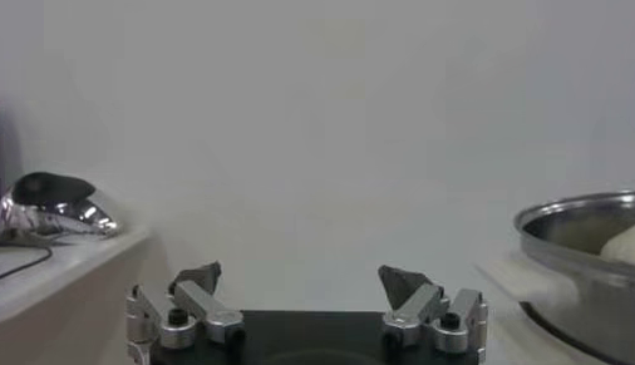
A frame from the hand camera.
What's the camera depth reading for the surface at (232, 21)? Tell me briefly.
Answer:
Roughly 66.4 centimetres from the viewpoint.
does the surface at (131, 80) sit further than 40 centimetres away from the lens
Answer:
yes
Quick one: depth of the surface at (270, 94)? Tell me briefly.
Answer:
About 67.2 centimetres from the camera.
